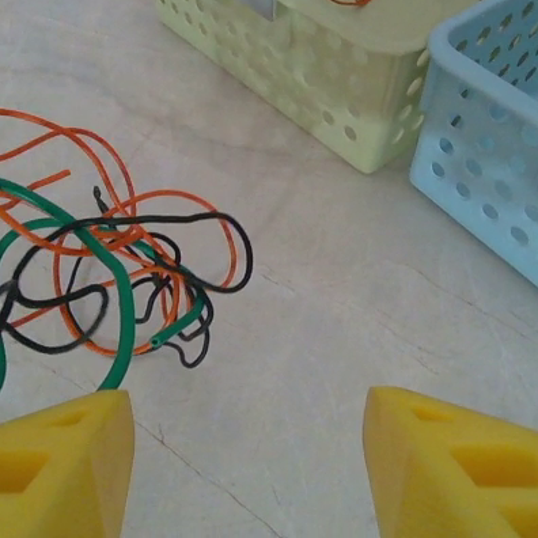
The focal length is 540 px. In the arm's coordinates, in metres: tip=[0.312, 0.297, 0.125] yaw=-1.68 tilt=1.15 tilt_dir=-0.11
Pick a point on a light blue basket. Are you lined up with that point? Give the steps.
Light blue basket: pixel (526, 158)
Spot straight below the gripper: (248, 529)
Offset right in the picture ~ 0.100 m
Offset up in the picture ~ 0.103 m
Picture right, in the arm's axes = (cos(yaw), sin(yaw)) = (cos(-1.68), sin(-1.68)) = (-0.109, -0.994)
Picture up, in the arm's axes = (-sin(yaw), cos(yaw)) = (0.994, -0.109)
Move = offset right * picture right + offset up * picture up = 0.100 * (-0.109, -0.994) + 0.103 * (0.994, -0.109) = (0.091, -0.111) m
Target = tip + move = (0.312, 0.297) + (0.091, -0.111) = (0.403, 0.186) m
Distance to move = sqrt(0.091**2 + (-0.111)**2) = 0.144 m
Lined up (within 0.02 m)? 0.144 >= 0.02, so no
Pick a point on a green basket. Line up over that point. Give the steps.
Green basket: pixel (343, 69)
Spot straight below the gripper: (248, 529)
Offset right in the picture ~ 0.044 m
Offset up in the picture ~ 0.161 m
Picture right, in the arm's axes = (cos(yaw), sin(yaw)) = (cos(-1.68), sin(-1.68)) = (-0.109, -0.994)
Picture up, in the arm's axes = (-sin(yaw), cos(yaw)) = (0.994, -0.109)
Move = offset right * picture right + offset up * picture up = 0.044 * (-0.109, -0.994) + 0.161 * (0.994, -0.109) = (0.155, -0.061) m
Target = tip + move = (0.312, 0.297) + (0.155, -0.061) = (0.467, 0.236) m
Distance to move = sqrt(0.155**2 + (-0.061)**2) = 0.167 m
Lined up before moving (within 0.02 m)? 0.167 >= 0.02, so no
